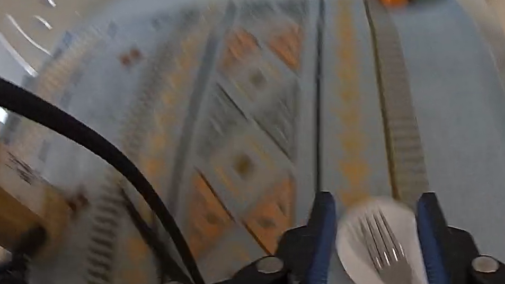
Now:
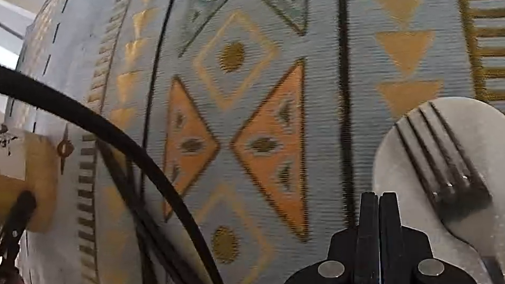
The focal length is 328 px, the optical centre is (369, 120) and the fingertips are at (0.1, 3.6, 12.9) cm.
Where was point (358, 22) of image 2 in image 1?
[326, 154]
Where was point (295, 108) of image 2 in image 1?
[287, 202]
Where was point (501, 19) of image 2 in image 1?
[412, 162]
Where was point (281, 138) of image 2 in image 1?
[278, 219]
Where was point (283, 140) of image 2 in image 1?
[278, 220]
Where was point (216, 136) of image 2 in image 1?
[231, 214]
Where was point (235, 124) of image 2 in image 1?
[244, 207]
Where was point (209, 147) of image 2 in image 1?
[225, 220]
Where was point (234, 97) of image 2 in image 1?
[243, 190]
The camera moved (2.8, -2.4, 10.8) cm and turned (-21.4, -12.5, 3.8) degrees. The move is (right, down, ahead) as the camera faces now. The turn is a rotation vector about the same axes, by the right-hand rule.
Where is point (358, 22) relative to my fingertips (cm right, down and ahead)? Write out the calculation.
Match in image 1: (326, 154)
Lens distortion: small
Corrected for the turn = (326, 154) rotated by (21.4, 12.5, -3.8) degrees = (397, 29)
Disparity in x = 397 - 358 = 39 px
Pixels from centre = 397 - 369 = 28 px
Depth = (focal length * move right - pixels from centre * move ahead) / disparity = (328 * 2.8 - 28 * 10.8) / 39 = (918.4 - 302.4) / 39 = 616 / 39 = 15.8 cm
Right of the camera ≈ -0.6 cm
Down from the camera ≈ -4.9 cm
From the fingertips = (right, down, depth) - fingertips = (-0.6, -4.9, 15.8) - (0.1, 3.6, 12.9) = (-0.7, -8.5, 2.9) cm
Between the fingers? no
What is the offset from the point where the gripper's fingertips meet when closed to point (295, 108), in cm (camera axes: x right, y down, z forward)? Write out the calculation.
Match in image 1: (287, 202)
Lens distortion: small
Corrected for the turn = (287, 202) rotated by (21.4, 12.5, -3.8) degrees = (363, 79)
Disparity in x = 363 - 295 = 68 px
Pixels from centre = 363 - 369 = -6 px
Depth = (focal length * move right - pixels from centre * move ahead) / disparity = (328 * 2.8 - (-6) * 10.8) / 68 = (918.4 - (-64.8)) / 68 = 983.2 / 68 = 14.5 cm
Right of the camera = (x - centre x) * depth / focal length = (295 - 369) * 14.5 / 328 = -3.3 cm
Down from the camera = (y - centre y) * depth / focal length = (108 - 120) * 14.5 / 328 = -0.5 cm
From the fingertips = (right, down, depth) - fingertips = (-3.3, -0.5, 14.5) - (0.1, 3.6, 12.9) = (-3.4, -4.1, 1.6) cm
Between the fingers? no
